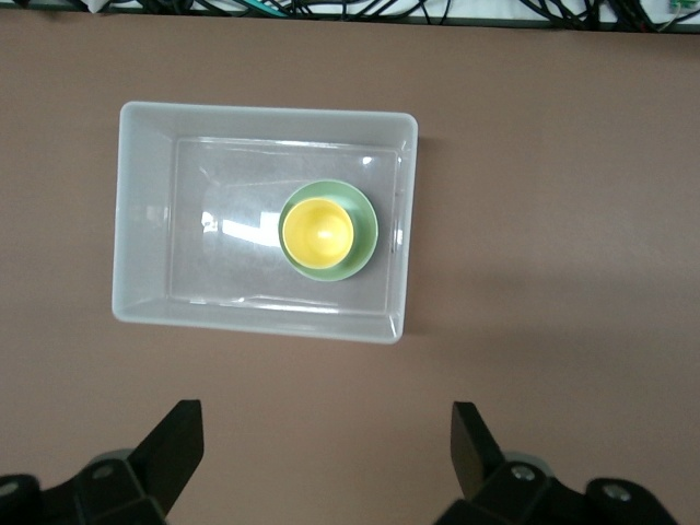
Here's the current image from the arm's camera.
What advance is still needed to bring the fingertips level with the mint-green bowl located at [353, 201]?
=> 34.5 cm
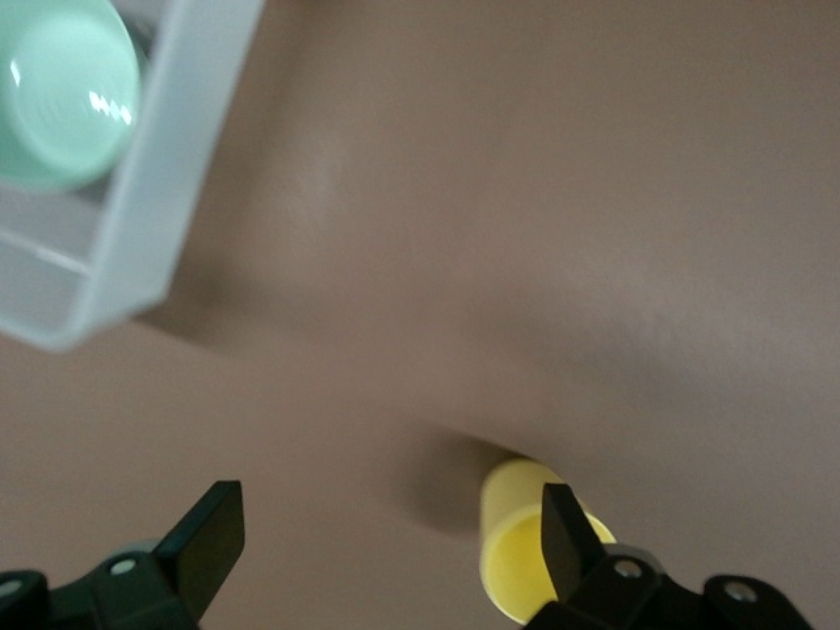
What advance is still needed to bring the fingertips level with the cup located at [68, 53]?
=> 16.4 cm
